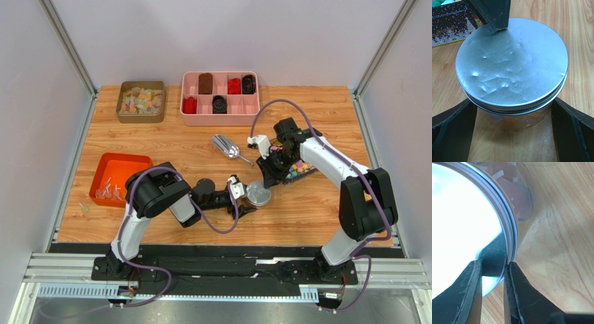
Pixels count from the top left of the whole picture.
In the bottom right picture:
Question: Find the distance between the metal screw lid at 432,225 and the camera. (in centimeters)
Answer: 14.7

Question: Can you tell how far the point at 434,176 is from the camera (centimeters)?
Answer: 13.5

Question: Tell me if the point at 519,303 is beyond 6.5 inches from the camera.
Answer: No.

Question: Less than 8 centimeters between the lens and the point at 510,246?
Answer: No.

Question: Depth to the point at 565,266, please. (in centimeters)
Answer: 21.6

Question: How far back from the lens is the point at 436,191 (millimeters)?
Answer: 138

